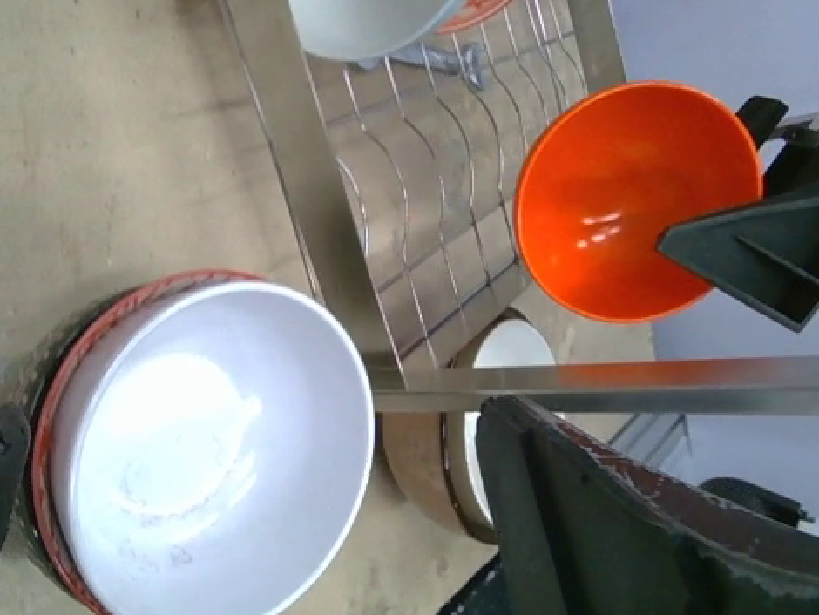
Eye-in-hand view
Question: Which way should I jog the tool to line it up with the orange bowl @ (643,161), left or right? Tell me briefly.
Answer: The orange bowl @ (643,161) is positioned to the gripper's right.

Question: Is the orange bowl @ (643,161) beyond where the jaws end up after a 400 mm advance along their pointing direction? Return a boolean.
Answer: False

